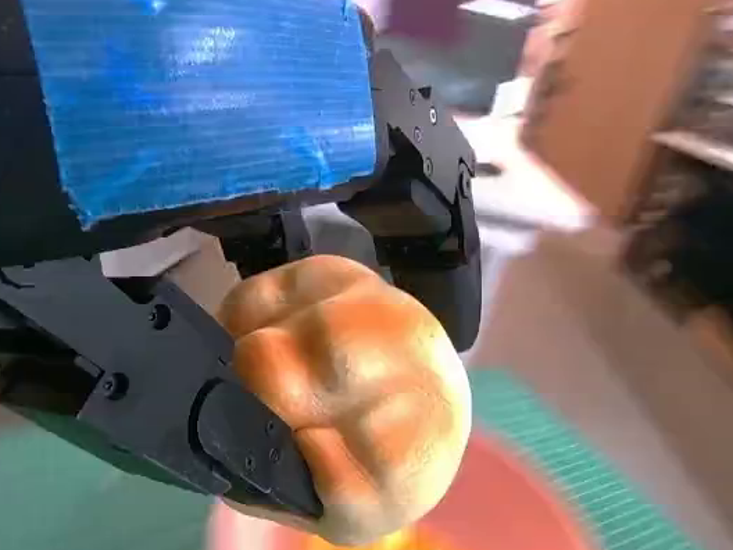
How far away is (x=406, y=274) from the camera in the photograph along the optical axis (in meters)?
0.134

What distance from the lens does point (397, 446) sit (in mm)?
104

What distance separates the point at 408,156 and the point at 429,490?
66 mm

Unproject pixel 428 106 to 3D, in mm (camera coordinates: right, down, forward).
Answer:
(12, -33, 105)

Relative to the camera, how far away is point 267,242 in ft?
0.470

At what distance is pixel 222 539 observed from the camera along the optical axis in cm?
23.6

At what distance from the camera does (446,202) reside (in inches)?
4.42

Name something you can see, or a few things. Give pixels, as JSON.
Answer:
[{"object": "bun", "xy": [353, 414]}]

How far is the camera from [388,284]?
0.409ft

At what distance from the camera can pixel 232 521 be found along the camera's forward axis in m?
0.246

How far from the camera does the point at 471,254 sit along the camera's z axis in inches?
5.13

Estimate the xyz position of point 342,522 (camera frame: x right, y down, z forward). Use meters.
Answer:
(-0.005, 0.048, 0.106)
